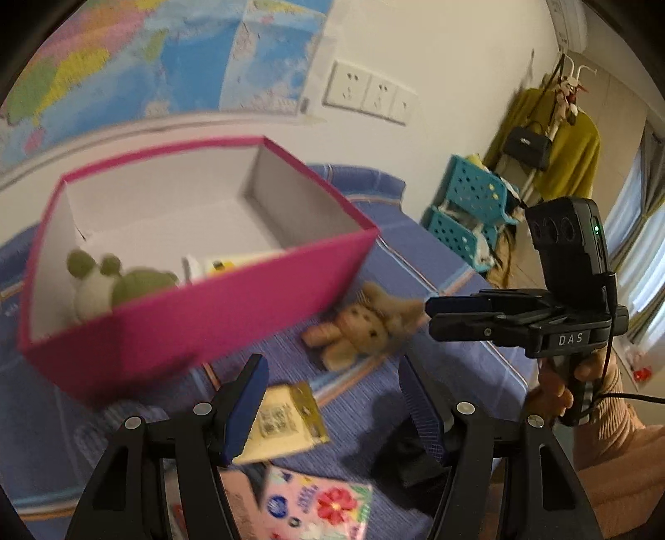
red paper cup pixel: not in frame
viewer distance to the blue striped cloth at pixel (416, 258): 0.407m
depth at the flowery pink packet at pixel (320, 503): 0.123m
